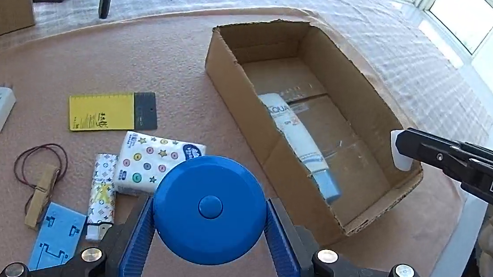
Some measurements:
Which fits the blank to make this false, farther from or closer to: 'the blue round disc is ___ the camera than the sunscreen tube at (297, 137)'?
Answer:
farther from
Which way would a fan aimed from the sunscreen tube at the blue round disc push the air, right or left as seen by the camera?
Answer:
left
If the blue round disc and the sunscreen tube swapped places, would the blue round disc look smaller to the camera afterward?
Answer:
yes
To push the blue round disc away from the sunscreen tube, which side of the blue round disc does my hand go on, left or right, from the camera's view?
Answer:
right
